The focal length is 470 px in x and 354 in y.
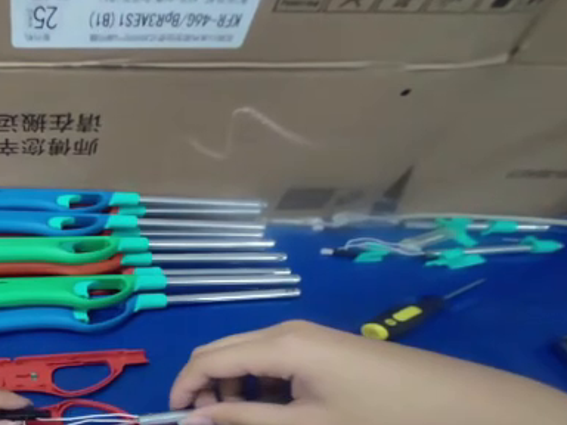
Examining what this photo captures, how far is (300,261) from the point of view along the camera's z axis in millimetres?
461

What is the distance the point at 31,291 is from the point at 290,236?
26.4cm

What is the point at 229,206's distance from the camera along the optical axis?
0.479 m

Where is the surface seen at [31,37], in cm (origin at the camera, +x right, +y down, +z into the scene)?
(-14.3, -14.5, 29.4)

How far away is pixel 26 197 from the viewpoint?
0.360 m

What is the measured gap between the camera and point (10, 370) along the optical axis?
0.246m

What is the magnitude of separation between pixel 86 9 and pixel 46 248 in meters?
0.184

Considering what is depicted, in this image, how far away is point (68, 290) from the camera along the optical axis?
0.988 ft

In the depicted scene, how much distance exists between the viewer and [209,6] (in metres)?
0.335

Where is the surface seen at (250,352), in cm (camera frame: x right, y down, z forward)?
(-0.9, 8.5, 23.4)

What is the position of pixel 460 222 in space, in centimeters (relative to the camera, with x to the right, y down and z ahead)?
(14.7, 2.1, 57.8)

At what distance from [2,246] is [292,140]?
256mm

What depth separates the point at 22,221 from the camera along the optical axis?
1.080 feet

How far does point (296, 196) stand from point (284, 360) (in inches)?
11.75

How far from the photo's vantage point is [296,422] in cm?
22.5

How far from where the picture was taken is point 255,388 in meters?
0.285
